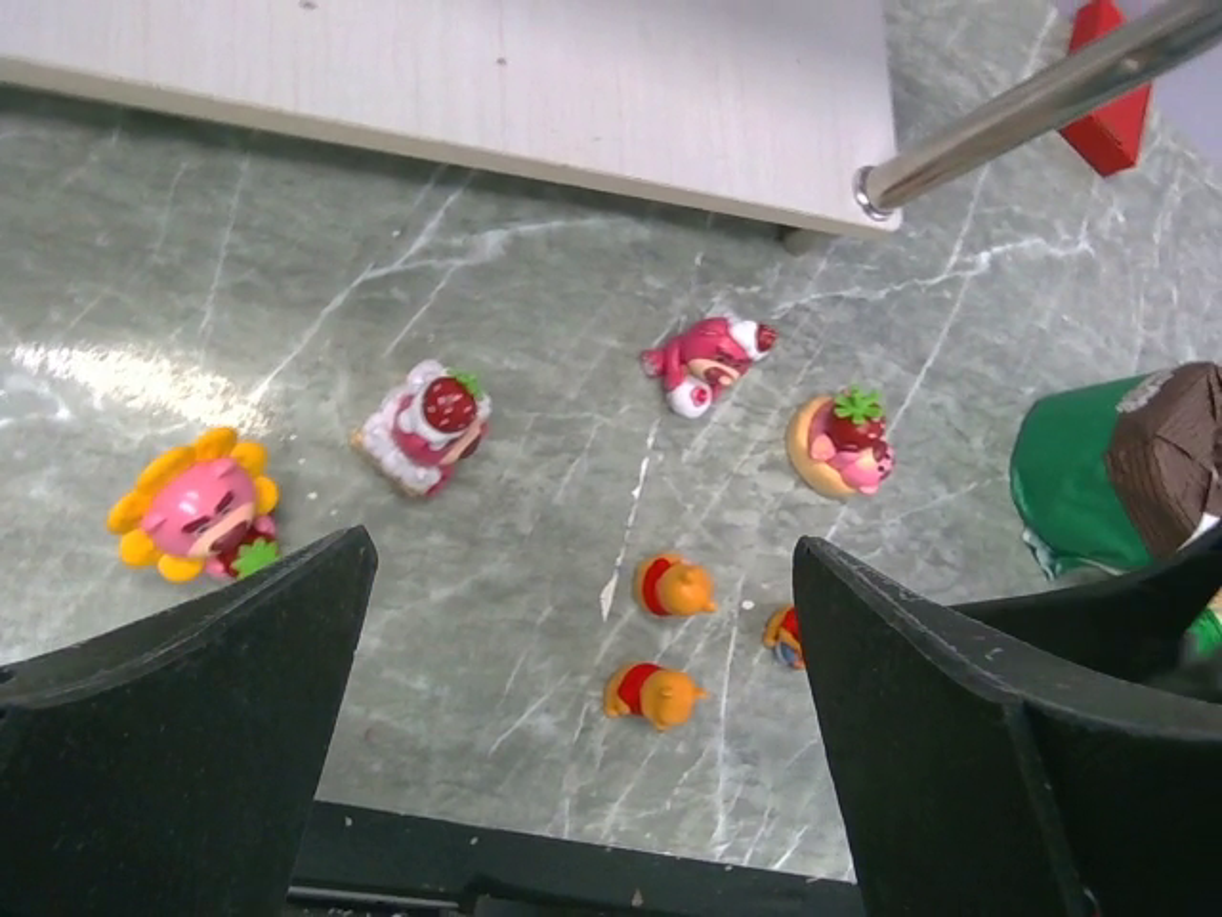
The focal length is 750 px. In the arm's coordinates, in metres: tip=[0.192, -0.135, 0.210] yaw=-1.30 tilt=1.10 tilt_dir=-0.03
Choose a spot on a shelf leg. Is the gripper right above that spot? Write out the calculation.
Shelf leg: at (1032, 106)
Spot straight below the gripper: (362, 559)
Offset right in the picture ≈ 0.233 m
Offset up in the picture ≈ 0.196 m
Picture right, in the arm's axes = (cos(yaw), sin(yaw)) = (cos(-1.30), sin(-1.30)) = (0.267, -0.964)
Picture up, in the arm's axes = (-sin(yaw), cos(yaw)) = (0.964, 0.267)
Move = offset right × picture right + offset up × picture up = 0.233 × (0.267, -0.964) + 0.196 × (0.964, 0.267) = (0.251, -0.172) m
New position = tip + move = (0.192, -0.135) + (0.251, -0.172) = (0.443, -0.307) m
Distance to move = √(0.251² + (-0.172)²) = 0.304 m
Lined up (within 0.02 m)? 0.304 ≥ 0.02, so no
